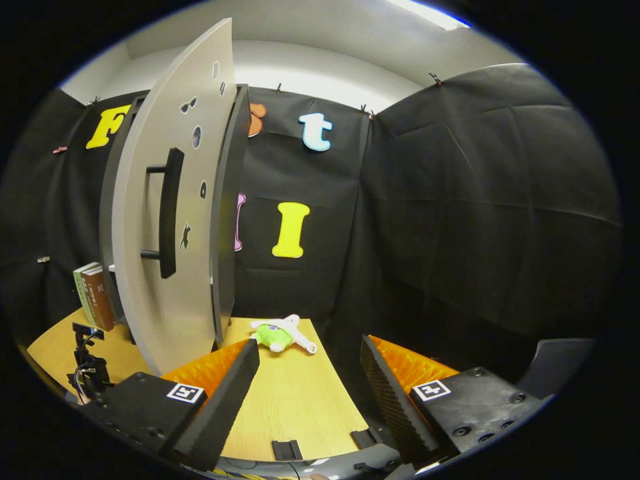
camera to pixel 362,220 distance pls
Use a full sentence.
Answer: From where the picture was taken, pixel 362,220 is about 0.393 metres away.
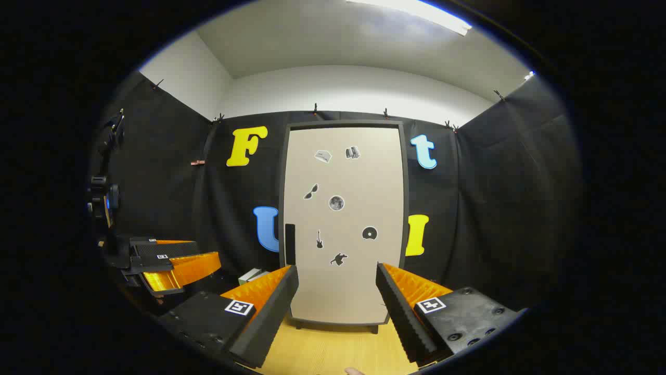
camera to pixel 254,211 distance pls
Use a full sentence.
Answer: From where the picture was taken, pixel 254,211 is about 0.918 metres away.
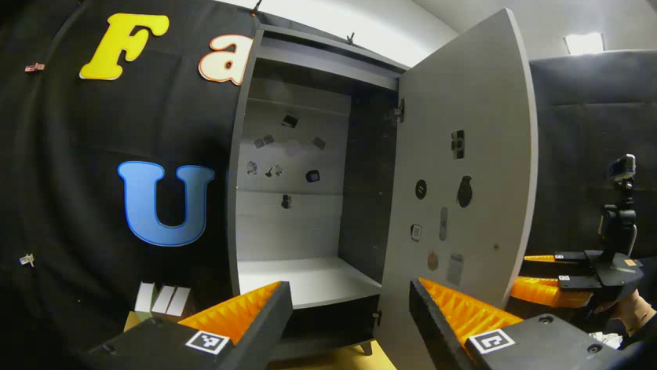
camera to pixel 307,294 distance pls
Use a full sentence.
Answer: From where the picture was taken, pixel 307,294 is about 0.544 metres away.
